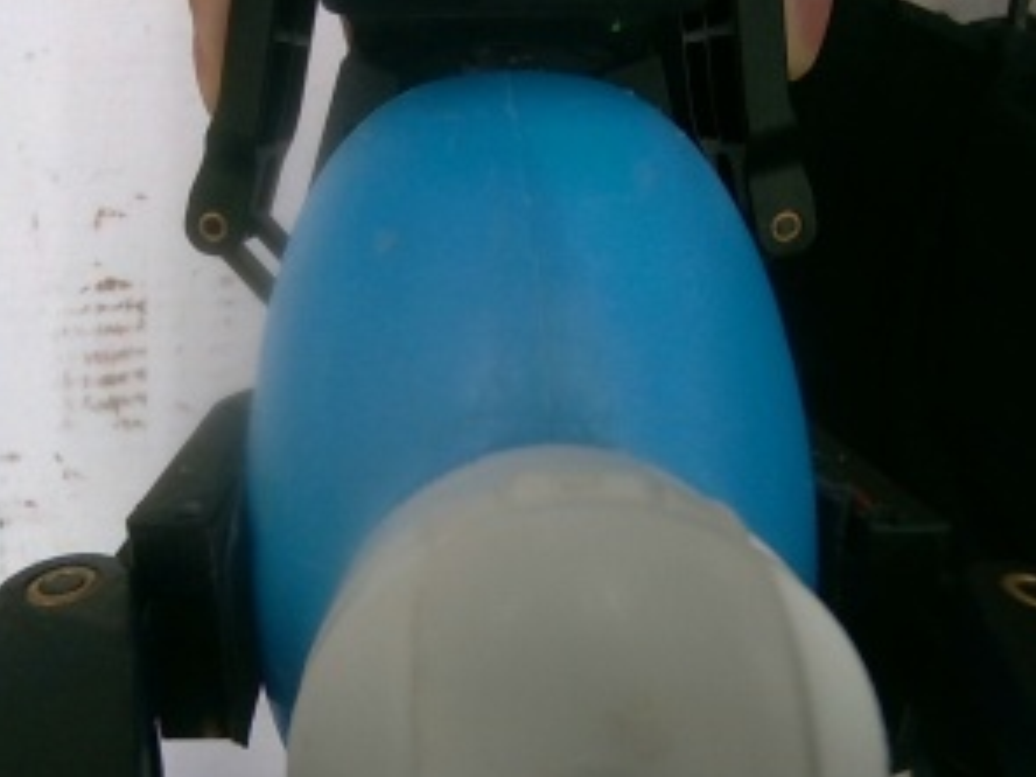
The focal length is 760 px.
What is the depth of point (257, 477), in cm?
7.2
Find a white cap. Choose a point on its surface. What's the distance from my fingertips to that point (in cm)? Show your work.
Where the fingertips would meet: pixel (488, 439), depth ≈ 11.4 cm
White cap: pixel (579, 656), depth ≈ 4.7 cm
Forward = object depth − fingertip depth = 4.7 − 11.4 = -6.7 cm
Right of the fingertips ≈ 0.0 cm
Down from the fingertips ≈ 0.9 cm
Distance = √(forward² + right² + down²) = √((-6.7)² + 0.0² + 0.9²) = 6.8 cm
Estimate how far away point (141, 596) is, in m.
0.07
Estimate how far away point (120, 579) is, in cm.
7.0
